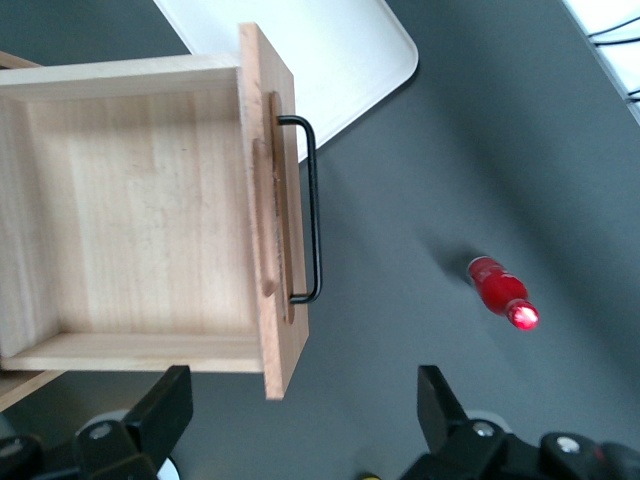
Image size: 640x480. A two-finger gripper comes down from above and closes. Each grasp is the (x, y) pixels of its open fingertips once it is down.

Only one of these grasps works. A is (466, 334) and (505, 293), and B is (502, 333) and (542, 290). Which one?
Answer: B

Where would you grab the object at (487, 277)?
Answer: [[504, 331], [524, 282]]

